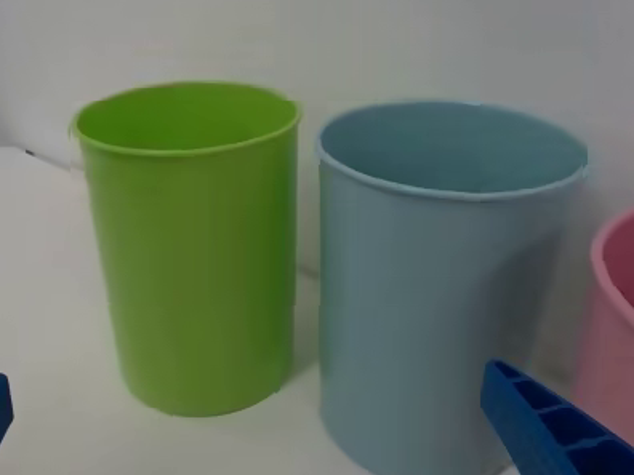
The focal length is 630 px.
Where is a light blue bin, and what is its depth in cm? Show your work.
Location: (436, 333)
Edge pixels: (321, 296), (541, 296)
Span in the image = 541 − 321 = 220 px
True span ≈ 13.4 cm
Depth = focal length × true span / span in the image = 630 × 13.4 / 220 = 38.4 cm
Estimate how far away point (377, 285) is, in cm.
36.4
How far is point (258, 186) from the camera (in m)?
0.41
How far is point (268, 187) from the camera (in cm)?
42.0
